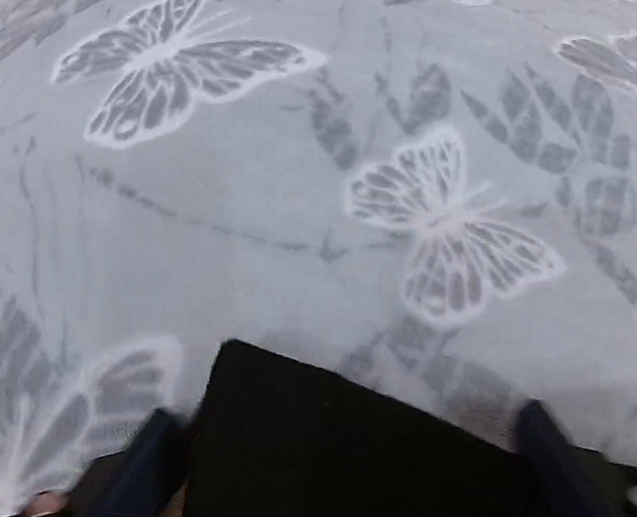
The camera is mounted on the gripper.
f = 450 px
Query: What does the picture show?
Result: A pale grey fabric printed with white butterflies and darker grey leaves fills the view, with dark gripper parts along the bottom edge.
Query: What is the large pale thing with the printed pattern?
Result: It's a soft piece of fabric, probably a bed cover or blanket.
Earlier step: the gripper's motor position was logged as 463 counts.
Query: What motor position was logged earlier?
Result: The logged motor position was 463 counts.
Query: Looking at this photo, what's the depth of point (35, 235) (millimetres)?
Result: Roughly 144 mm.
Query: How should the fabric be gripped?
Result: Pinch a fold or an edge gently and lift slowly so that it doesn't snag or slip.
